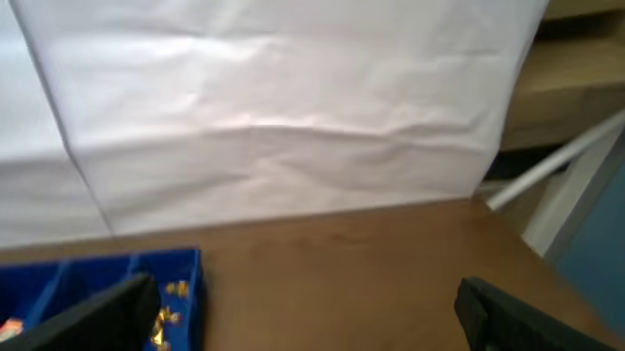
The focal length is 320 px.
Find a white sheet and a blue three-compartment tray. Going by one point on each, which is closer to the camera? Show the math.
White sheet: at (255, 108), depth ≈ 54.4 cm
Blue three-compartment tray: at (72, 274), depth ≈ 48.1 cm
Depths: 48.1 < 54.4
Closer: blue three-compartment tray
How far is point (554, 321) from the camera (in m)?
0.067
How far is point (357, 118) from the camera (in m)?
0.591
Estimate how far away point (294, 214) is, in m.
0.690
